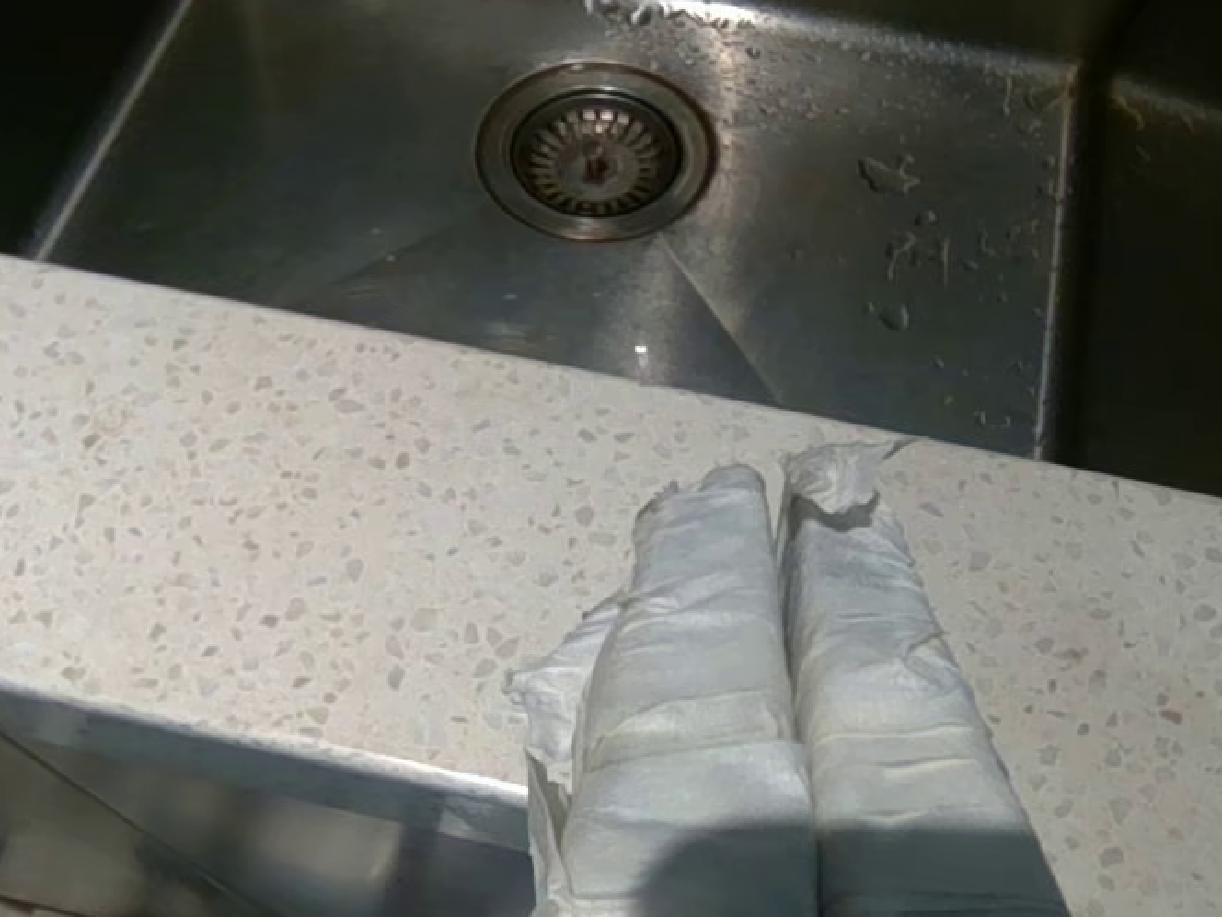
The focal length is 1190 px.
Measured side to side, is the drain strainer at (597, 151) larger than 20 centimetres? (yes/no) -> No
